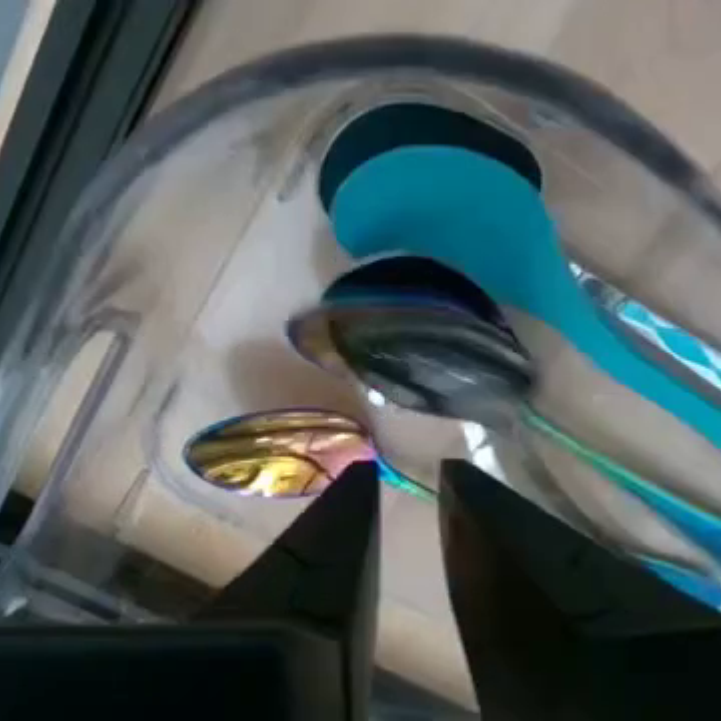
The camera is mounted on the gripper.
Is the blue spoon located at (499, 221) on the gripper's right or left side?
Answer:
right
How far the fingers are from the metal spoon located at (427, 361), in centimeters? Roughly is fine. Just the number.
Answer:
4
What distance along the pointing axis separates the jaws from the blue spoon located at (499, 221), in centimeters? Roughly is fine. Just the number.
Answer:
5
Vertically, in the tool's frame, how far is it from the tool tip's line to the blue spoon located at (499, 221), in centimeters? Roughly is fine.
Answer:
up: 4
